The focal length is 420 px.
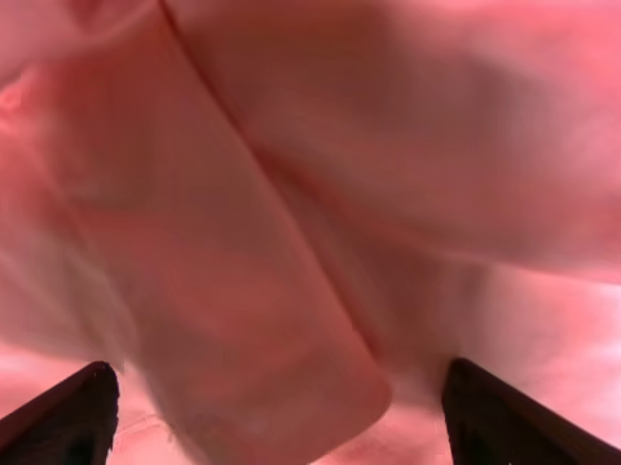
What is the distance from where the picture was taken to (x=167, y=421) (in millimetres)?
106

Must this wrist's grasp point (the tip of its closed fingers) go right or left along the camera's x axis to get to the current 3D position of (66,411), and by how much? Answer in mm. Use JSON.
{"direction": "left", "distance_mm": 34}

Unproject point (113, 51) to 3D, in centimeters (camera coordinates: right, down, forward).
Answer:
(-4.3, -3.9, 8.7)

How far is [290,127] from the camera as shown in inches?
3.40

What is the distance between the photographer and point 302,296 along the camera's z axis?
94mm

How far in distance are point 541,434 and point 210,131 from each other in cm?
7.9

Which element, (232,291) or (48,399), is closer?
(48,399)

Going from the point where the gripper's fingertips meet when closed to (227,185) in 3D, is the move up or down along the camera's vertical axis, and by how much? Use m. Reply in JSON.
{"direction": "up", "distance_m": 0.044}

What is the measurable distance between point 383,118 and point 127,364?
0.086 metres

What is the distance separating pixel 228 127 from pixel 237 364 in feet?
0.182

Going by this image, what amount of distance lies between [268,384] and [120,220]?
0.053m

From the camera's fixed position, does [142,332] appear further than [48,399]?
Yes

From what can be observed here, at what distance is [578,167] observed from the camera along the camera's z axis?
8.4 cm

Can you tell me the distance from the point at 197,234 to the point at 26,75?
0.054 m

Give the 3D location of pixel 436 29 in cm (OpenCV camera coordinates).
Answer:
(2.3, -3.8, 8.1)

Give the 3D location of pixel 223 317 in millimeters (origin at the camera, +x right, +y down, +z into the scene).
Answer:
(-21, 20, 97)

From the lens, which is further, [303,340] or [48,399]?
[303,340]

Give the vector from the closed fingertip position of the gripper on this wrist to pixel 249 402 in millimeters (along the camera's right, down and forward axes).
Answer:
(-6, 8, 7)

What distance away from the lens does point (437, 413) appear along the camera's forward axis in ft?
0.326

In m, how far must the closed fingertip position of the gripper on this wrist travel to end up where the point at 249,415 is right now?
0.015

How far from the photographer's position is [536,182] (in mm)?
85

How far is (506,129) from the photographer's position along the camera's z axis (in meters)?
0.084

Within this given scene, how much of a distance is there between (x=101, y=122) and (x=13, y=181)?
0.096ft

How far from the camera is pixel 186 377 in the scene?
0.102m

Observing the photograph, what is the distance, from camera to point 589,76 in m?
0.080
